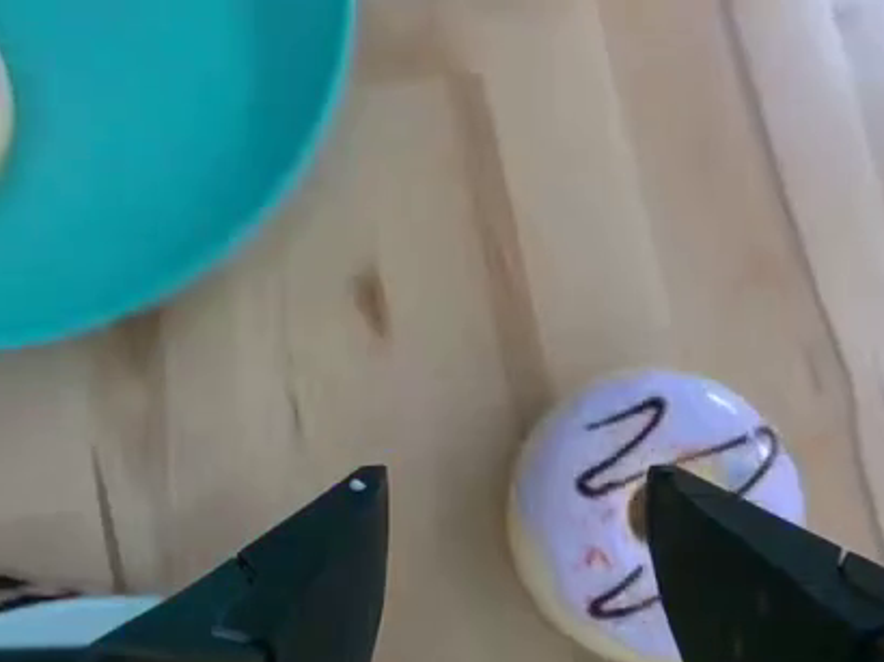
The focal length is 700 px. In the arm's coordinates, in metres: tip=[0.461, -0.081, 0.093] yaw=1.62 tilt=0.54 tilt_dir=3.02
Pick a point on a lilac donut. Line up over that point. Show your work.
Lilac donut: at (578, 507)
Where the gripper would land: (468, 503)
Offset right in the image ≈ 0.026 m
Offset up in the image ≈ 0.000 m
Image right, in the arm's axes = (cos(yaw), sin(yaw)) = (cos(1.62), sin(1.62)) = (-0.049, 0.999)
Image up, in the arm's axes = (-sin(yaw), cos(yaw)) = (-0.999, -0.049)
Move = offset right × image right + offset up × image up = 0.026 × (-0.049, 0.999) + 0.000 × (-0.999, -0.049) = (-0.001, 0.026) m
Goal = tip + move = (0.461, -0.081) + (-0.001, 0.026) = (0.460, -0.055) m
Distance to move = √((-0.001)² + 0.026²) = 0.026 m
Lined up before moving (within 0.02 m)? 0.026 ≥ 0.02, so no
